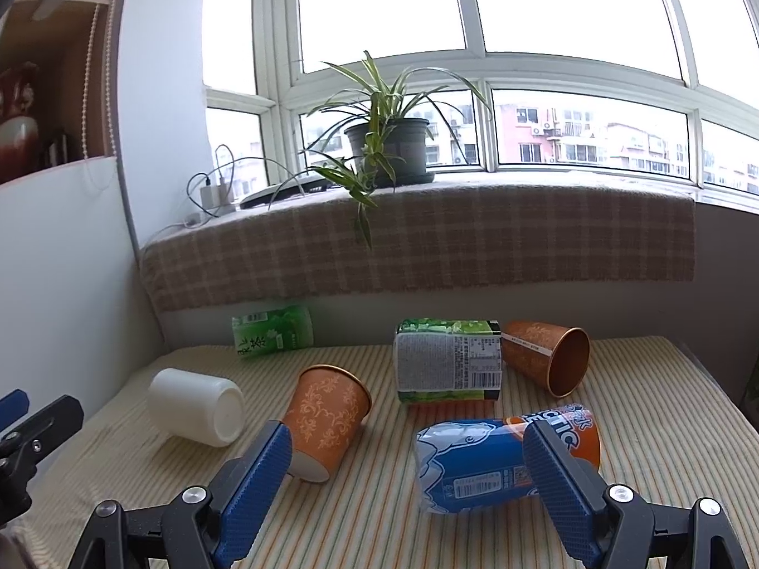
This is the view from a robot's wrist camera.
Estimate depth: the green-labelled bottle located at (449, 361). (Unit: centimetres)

The green-labelled bottle located at (449, 361) sits about 30 cm away.

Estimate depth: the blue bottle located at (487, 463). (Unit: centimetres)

The blue bottle located at (487, 463) sits about 20 cm away.

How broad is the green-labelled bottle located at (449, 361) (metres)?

It's about 0.09 m across.

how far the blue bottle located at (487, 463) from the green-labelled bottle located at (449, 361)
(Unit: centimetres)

It's about 11 cm.

